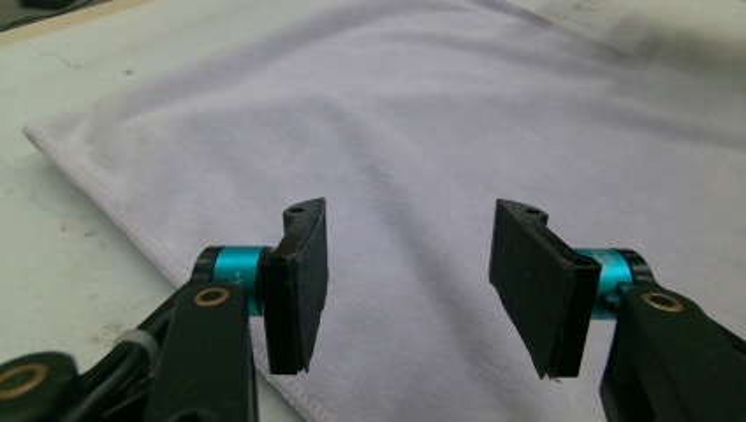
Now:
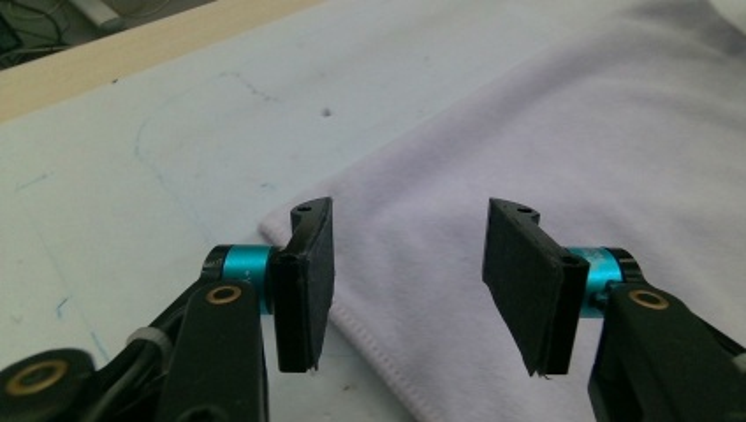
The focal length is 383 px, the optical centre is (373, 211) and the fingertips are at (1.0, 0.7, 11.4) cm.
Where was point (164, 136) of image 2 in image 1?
out of view
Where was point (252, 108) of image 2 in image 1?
[63, 74]
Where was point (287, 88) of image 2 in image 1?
[98, 59]
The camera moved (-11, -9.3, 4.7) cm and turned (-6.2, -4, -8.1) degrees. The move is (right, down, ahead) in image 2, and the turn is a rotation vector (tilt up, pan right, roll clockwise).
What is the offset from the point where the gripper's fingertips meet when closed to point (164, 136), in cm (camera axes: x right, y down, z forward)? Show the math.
In image 1: out of view, so can't triangulate
Depth by eye: about 19.8 cm
Right of the camera = (x - centre x) * depth / focal length = (164 - 373) * 19.8 / 383 = -10.8 cm
Down from the camera = (y - centre y) * depth / focal length = (136 - 211) * 19.8 / 383 = -3.9 cm
Offset = (right, down, depth) - fingertips = (-10.8, -3.9, 19.8) - (1.0, 0.7, 11.4) = (-11.8, -4.6, 8.4) cm
Between the fingers? no
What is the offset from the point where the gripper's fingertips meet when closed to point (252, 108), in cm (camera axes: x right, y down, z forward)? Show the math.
In image 1: (63, 74)
Lens distortion: small
Without the rotation = (63, 74) rotated by (6.2, 4, 8.1) degrees = (115, -8)
Parallax in x = 115 - 252 = -137 px
Pixels from centre = 115 - 373 = -258 px
Depth = (focal length * move right - pixels from centre * move ahead) / parallax = (383 * (-11) - (-258) * 4.7) / (-137) = (-4213 - (-1212.6)) / (-137) = -3000.4 / (-137) = 21.9 cm
Right of the camera = (x - centre x) * depth / focal length = (252 - 373) * 21.9 / 383 = -6.9 cm
Down from the camera = (y - centre y) * depth / focal length = (108 - 211) * 21.9 / 383 = -5.9 cm
Offset = (right, down, depth) - fingertips = (-6.9, -5.9, 21.9) - (1.0, 0.7, 11.4) = (-7.9, -6.6, 10.5) cm
Between the fingers? no
